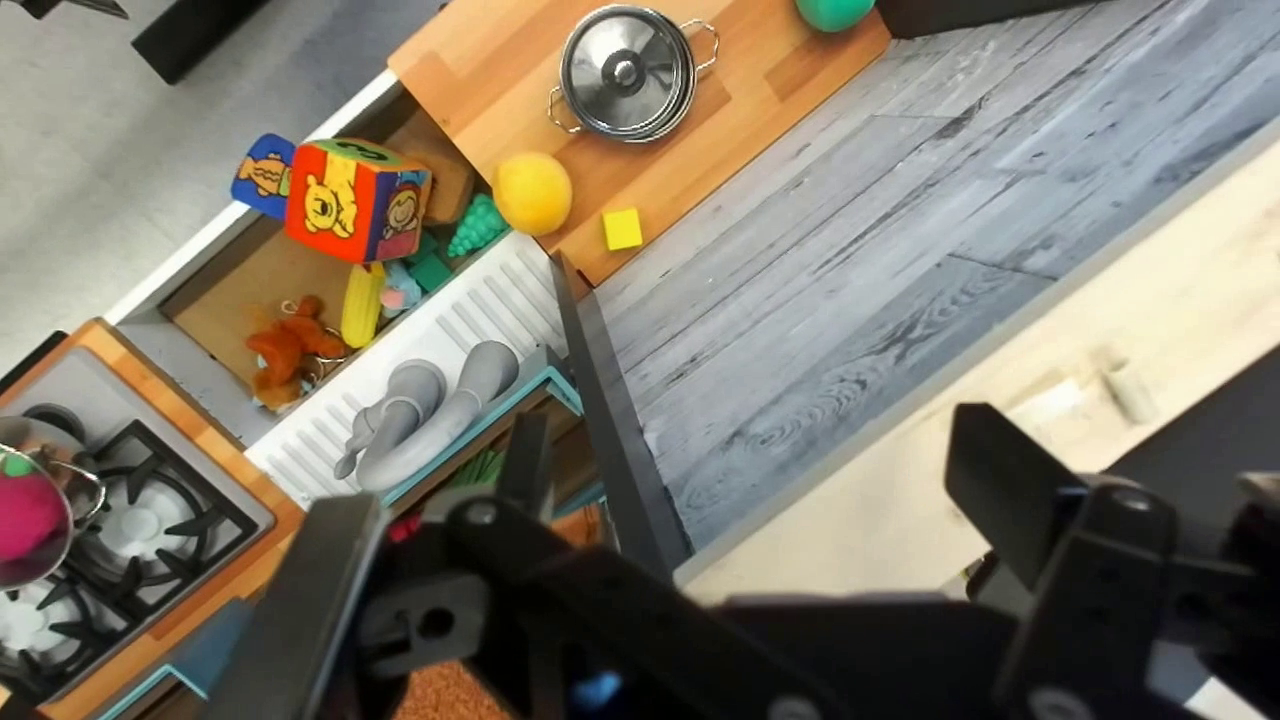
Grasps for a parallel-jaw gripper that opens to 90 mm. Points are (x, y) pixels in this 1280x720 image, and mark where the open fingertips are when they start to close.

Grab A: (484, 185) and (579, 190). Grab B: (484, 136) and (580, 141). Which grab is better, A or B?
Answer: A

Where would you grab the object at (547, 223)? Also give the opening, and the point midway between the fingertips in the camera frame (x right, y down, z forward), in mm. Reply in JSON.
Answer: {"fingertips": [[477, 180], [586, 204]], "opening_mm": 84, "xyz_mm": [-81, -129, 565]}

